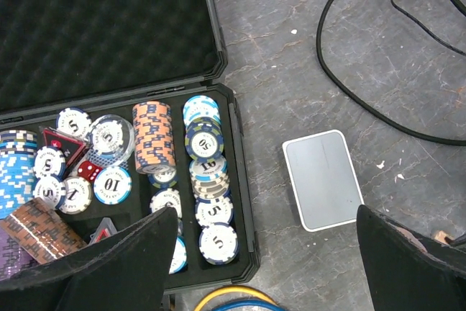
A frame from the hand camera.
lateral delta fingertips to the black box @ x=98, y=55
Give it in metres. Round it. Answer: left 0.18 meters
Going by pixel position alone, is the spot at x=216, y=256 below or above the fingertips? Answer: below
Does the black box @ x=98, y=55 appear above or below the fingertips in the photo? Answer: above
